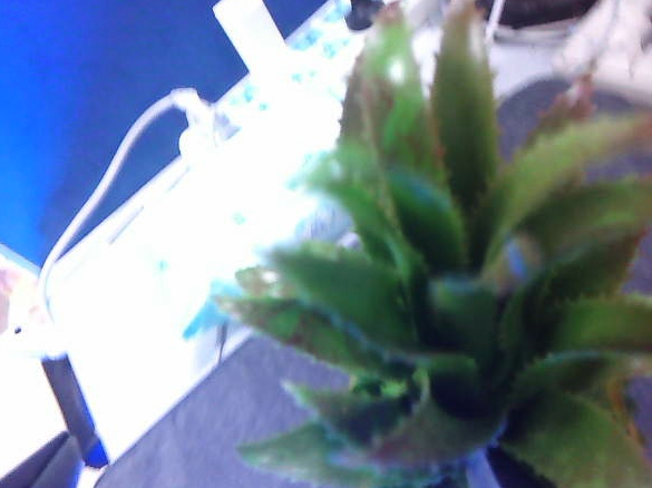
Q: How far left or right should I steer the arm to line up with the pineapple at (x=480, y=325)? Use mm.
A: right by 38 mm
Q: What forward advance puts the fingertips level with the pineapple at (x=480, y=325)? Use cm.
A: around 0.9 cm
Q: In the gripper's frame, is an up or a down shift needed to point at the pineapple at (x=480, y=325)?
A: up
